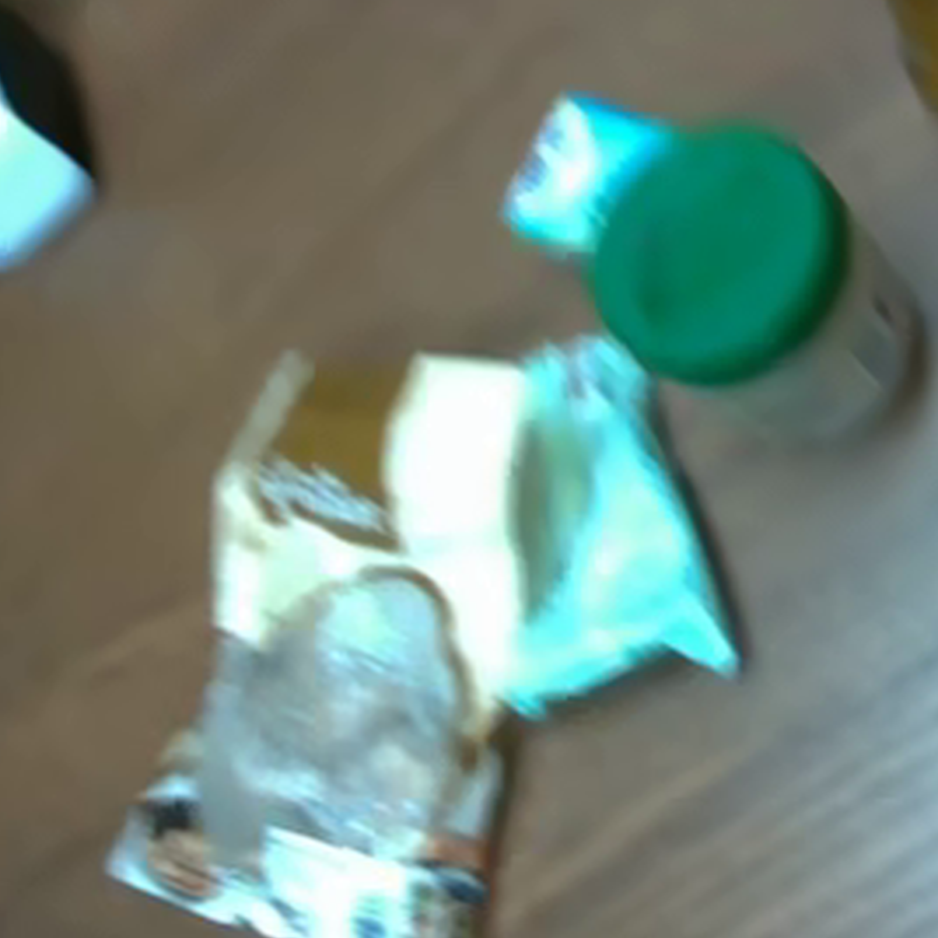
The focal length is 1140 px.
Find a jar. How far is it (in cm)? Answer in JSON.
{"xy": [750, 295], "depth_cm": 27.6}
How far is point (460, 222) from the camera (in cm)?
44.2
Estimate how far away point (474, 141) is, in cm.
44.6
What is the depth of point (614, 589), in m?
0.341
